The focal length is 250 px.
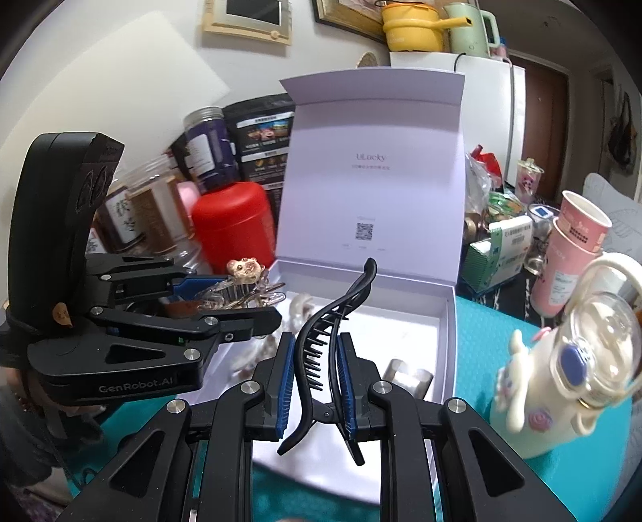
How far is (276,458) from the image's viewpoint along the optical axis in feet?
0.58

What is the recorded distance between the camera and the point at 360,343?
26.6cm

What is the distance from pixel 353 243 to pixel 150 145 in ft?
1.02

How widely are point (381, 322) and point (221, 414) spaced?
0.809 ft

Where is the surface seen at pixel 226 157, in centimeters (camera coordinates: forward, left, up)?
(28.3, 11.8, 15.3)

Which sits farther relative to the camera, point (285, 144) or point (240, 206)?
point (285, 144)

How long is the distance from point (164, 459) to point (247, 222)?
254 mm

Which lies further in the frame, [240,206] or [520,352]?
[240,206]

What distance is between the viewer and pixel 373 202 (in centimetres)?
26.3

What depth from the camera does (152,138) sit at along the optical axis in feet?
0.82

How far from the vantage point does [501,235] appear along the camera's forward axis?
0.25 metres

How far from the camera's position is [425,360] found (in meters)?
0.23

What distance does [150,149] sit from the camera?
10.05 inches

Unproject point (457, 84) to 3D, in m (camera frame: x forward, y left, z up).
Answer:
(0.180, -0.157, 0.211)

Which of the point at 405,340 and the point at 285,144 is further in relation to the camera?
the point at 285,144

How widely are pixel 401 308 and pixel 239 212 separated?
0.22 meters

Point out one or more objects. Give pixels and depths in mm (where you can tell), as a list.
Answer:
- white bunny bottle (569, 361)
- open white gift box (445, 317): 242 mm
- black hair clip (321, 341)
- red canister (232, 224): 261 mm

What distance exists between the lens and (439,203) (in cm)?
23.6
